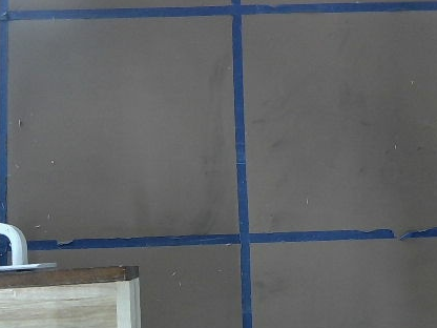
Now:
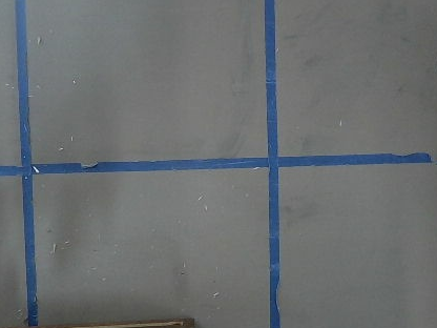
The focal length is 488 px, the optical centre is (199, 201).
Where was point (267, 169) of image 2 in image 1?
[239, 245]
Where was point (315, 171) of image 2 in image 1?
[285, 247]
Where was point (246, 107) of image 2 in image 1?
[218, 186]
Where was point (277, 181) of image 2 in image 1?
[249, 257]
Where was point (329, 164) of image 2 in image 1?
[298, 240]
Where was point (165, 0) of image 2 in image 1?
[141, 87]
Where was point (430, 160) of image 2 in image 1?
[393, 236]
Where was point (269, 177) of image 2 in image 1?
[241, 253]
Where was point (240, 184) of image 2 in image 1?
[212, 260]
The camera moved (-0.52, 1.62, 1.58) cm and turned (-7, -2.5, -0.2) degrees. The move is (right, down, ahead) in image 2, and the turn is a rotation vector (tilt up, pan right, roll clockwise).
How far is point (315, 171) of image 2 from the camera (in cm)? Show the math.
Match in image 1: (285, 247)
Lens distortion: small
Without the rotation = (285, 247) rotated by (7, 2.5, 0.2) degrees = (307, 188)
Parallax in y = 188 − 171 = 17 px
Pixels from centre = 188 − 201 = -13 px
Depth = (focal length × move down − pixels from centre × move ahead) / parallax = (488 × 1.62 − (-13) × 1.58) / 17 = (790.56 − (-20.54)) / 17 = 811.1 / 17 = 47.7 cm
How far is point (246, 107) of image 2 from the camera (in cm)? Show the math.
Match in image 1: (218, 186)
Lens distortion: small
Without the rotation = (218, 186) rotated by (7, 2.5, 0.2) degrees = (240, 126)
Parallax in y = 126 − 107 = 19 px
Pixels from centre = 126 − 201 = -75 px
Depth = (focal length × move down − pixels from centre × move ahead) / parallax = (488 × 1.62 − (-75) × 1.58) / 19 = (790.56 − (-118.5)) / 19 = 909.06 / 19 = 47.8 cm
